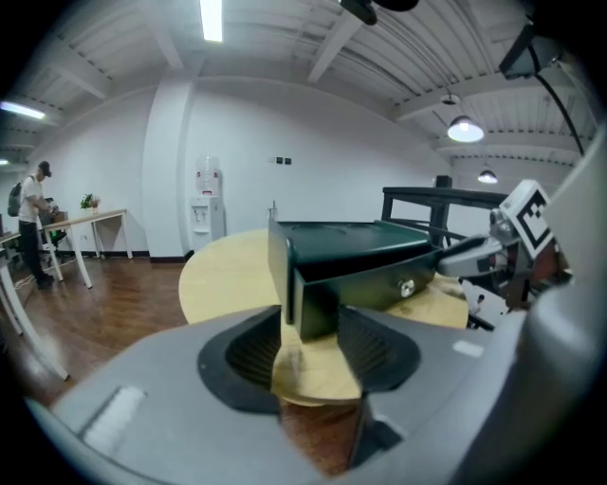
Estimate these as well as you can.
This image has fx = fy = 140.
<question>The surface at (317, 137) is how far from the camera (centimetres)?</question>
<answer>170.2 cm</answer>
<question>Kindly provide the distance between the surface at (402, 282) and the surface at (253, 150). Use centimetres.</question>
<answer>196.8 cm</answer>
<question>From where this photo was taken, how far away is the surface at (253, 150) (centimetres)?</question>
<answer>152.1 cm</answer>
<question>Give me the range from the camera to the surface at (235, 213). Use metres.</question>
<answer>1.689 m</answer>
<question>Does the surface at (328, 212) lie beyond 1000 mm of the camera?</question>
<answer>Yes</answer>
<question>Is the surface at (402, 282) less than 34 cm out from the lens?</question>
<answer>Yes</answer>
